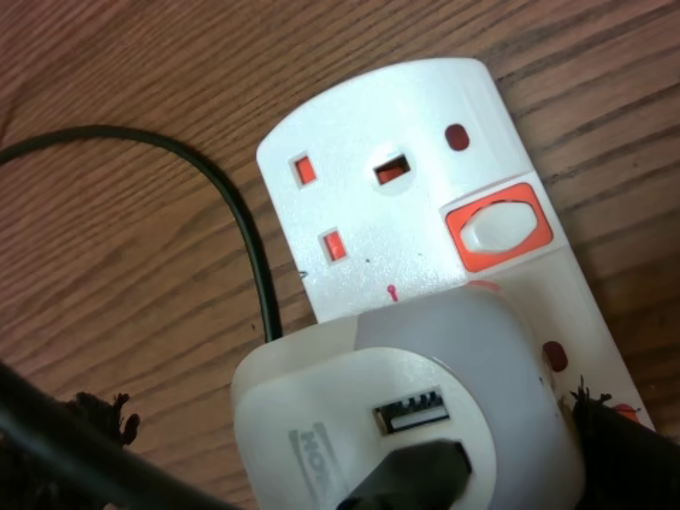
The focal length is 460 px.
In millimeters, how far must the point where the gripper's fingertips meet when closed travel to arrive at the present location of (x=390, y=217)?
50

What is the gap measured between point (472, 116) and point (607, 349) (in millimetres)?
62

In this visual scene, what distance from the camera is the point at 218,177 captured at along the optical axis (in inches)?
6.53

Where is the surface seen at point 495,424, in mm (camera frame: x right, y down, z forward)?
(25, 28, 74)

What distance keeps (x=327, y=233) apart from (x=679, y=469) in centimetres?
8.6

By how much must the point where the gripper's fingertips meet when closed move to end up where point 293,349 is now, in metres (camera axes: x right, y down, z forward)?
(-0.010, -0.015, 0.000)

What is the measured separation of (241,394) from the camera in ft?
0.32

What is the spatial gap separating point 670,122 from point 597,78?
0.02 meters

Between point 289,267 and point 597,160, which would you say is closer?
point 597,160

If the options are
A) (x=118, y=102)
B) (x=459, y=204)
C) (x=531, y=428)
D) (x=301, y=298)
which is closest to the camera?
(x=531, y=428)

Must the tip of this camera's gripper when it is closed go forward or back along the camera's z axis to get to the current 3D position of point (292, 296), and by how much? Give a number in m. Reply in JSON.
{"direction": "forward", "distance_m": 0.064}

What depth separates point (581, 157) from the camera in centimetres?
12.0

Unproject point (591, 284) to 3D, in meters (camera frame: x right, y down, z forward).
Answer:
(0.066, 0.008, 0.120)

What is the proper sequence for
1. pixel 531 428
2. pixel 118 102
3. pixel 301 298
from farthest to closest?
pixel 118 102
pixel 301 298
pixel 531 428

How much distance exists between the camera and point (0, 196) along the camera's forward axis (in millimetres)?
221

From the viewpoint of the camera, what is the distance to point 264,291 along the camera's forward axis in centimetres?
16.0

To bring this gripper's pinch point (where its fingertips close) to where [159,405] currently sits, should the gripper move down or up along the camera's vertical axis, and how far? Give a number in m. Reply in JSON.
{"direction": "down", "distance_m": 0.026}

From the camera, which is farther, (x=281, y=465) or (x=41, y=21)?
(x=41, y=21)

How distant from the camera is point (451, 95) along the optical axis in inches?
4.37

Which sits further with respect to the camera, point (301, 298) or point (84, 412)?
point (301, 298)

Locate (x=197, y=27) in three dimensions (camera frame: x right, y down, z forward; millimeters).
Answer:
(-53, -85, 171)

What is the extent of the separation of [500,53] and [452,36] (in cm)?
1.5

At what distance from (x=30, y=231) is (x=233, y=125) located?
4.76 inches

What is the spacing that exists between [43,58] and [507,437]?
9.40 inches

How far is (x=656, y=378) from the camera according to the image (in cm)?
11.4

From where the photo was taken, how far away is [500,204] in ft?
0.35

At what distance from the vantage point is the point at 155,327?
0.18 meters
